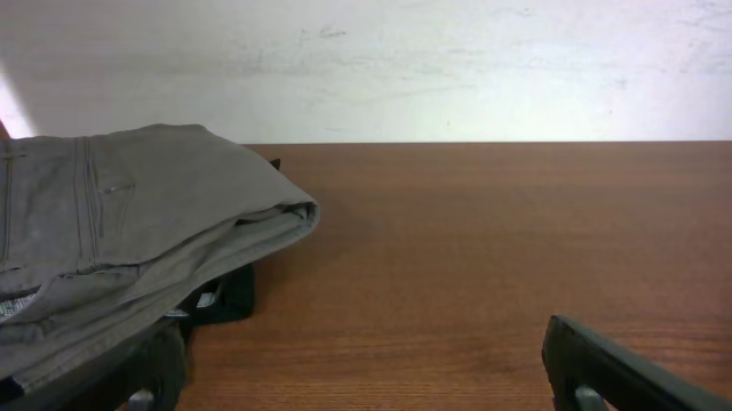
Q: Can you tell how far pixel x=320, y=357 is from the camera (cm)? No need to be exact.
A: 28 cm.
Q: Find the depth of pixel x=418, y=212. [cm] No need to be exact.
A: 45 cm.
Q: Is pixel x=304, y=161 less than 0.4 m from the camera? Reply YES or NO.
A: NO.
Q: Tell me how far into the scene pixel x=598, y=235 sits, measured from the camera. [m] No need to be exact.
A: 0.41 m.
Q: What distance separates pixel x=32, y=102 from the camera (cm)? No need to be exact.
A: 59 cm.
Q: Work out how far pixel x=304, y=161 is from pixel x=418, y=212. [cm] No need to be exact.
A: 21 cm.
